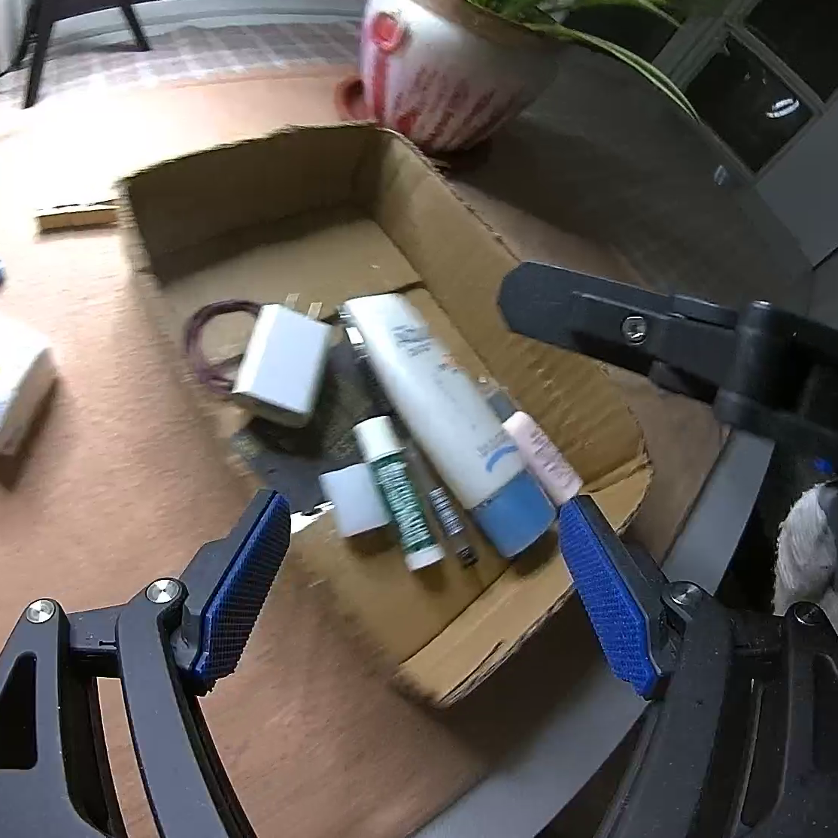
**What's the minimum gripper opening that fits around the short white cylinder seen at (356, 500) (cm)? Digits only.**
2.2

**which is deeper the blue cap seen at (516, 516) or the potted plant seen at (446, 71)**
potted plant

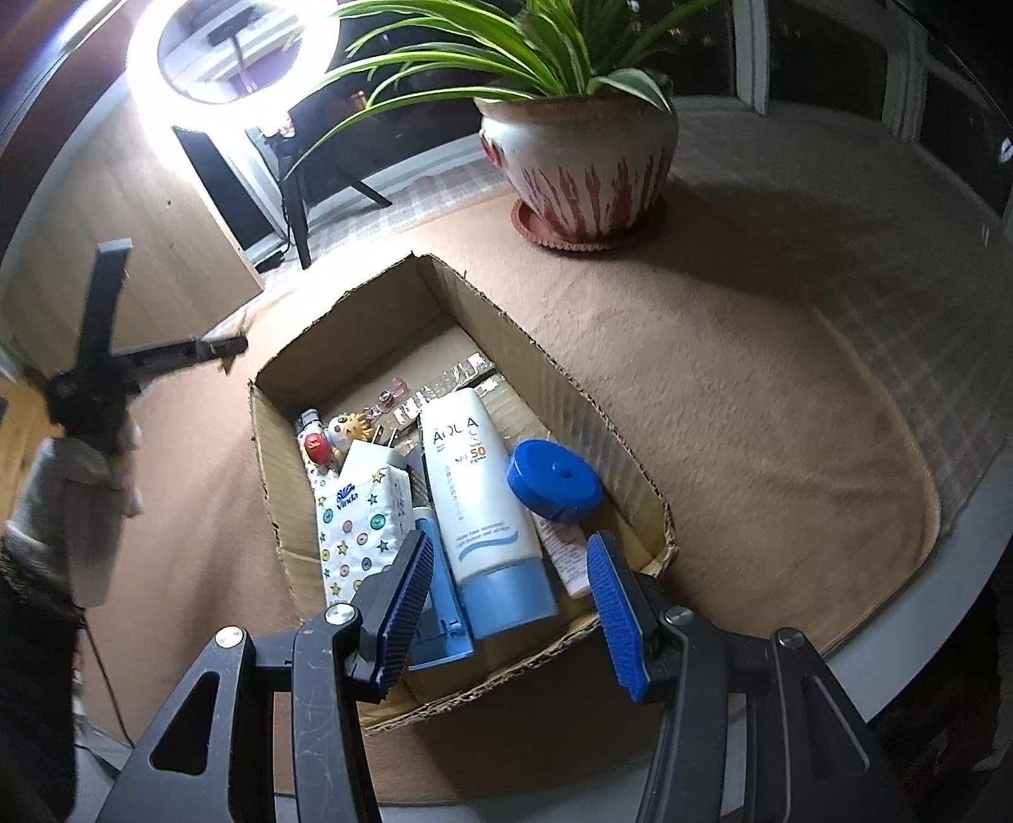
**What's the minimum gripper opening that fits around the round blue lid seen at (554, 482) (cm)? Digits only.**
4.9

**which is deeper the plant pot seen at (577, 165) or the round blue lid seen at (554, 482)**
plant pot

